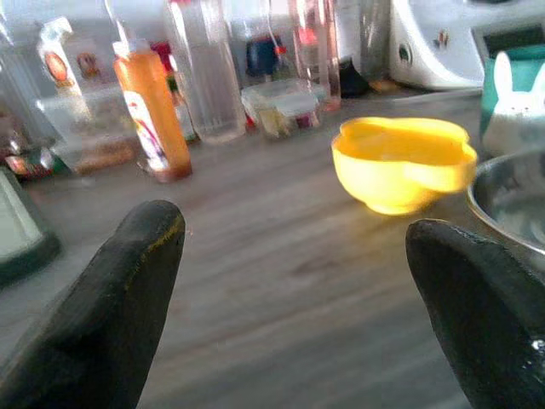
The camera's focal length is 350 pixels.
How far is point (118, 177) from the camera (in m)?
0.488
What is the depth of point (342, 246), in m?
0.265
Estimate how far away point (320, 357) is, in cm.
18.5
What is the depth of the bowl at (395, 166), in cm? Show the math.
Actual size: about 10.8 cm
Endpoints: (335, 166), (475, 166)
Size in pixels = 475 - 335 = 140 px
Depth = focal length * actual size / size in pixels = 350 * 10.8 / 140 = 27.0 cm
